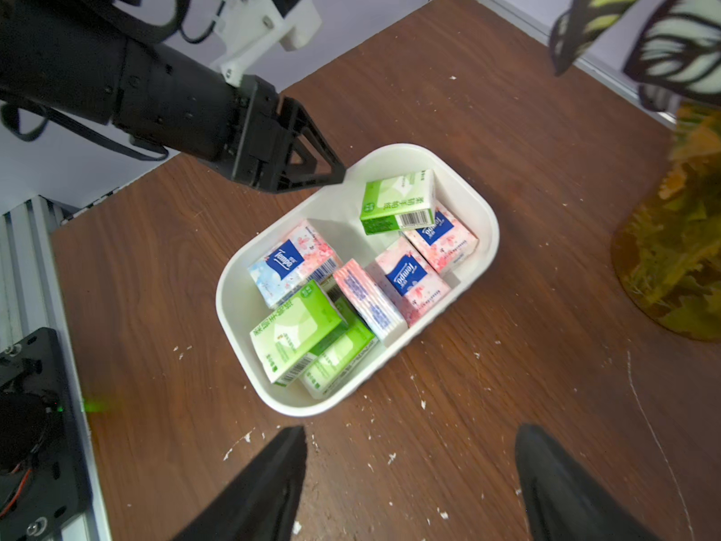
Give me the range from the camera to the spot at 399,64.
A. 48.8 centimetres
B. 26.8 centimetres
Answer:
A. 48.8 centimetres
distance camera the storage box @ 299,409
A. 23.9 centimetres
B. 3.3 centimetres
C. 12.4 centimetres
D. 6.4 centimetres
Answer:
A. 23.9 centimetres
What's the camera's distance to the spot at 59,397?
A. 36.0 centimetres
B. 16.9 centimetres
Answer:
A. 36.0 centimetres
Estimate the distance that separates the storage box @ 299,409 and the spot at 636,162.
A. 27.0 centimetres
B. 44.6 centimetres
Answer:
B. 44.6 centimetres
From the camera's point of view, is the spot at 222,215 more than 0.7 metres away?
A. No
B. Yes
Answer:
A. No
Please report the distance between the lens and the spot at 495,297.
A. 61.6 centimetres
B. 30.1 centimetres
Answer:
B. 30.1 centimetres
